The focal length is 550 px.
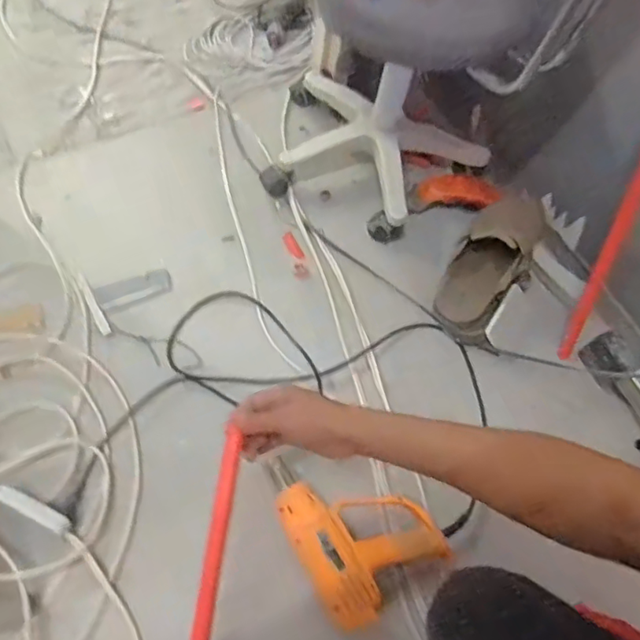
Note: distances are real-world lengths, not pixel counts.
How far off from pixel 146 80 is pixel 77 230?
19.39 inches

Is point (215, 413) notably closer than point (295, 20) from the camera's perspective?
Yes

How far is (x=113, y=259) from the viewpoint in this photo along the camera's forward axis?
993mm

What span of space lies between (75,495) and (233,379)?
29.8 cm

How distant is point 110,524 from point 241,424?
336mm

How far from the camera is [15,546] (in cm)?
75.8

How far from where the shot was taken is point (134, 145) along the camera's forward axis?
1179 millimetres

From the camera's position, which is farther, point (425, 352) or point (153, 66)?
point (153, 66)

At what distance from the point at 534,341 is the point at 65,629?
2.850 feet

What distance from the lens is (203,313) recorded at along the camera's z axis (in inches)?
37.83

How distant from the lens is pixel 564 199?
1.060 meters

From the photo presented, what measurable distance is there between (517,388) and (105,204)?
85.9 cm

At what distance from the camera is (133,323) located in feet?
3.063

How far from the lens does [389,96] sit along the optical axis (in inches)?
42.36

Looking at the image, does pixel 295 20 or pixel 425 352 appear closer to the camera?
pixel 425 352

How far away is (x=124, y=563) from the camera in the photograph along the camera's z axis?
29.97 inches

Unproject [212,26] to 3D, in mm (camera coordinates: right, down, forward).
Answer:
(-281, -755, 1385)

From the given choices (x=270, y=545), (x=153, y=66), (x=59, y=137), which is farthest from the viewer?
(x=153, y=66)

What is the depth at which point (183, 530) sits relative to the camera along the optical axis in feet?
2.643

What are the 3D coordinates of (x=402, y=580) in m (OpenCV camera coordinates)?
(0.114, 0.374, 0.814)

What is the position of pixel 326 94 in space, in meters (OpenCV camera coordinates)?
(0.008, -0.487, 1.189)

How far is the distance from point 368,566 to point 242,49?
47.73 inches

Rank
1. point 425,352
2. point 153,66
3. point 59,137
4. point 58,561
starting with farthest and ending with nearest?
point 153,66, point 59,137, point 425,352, point 58,561
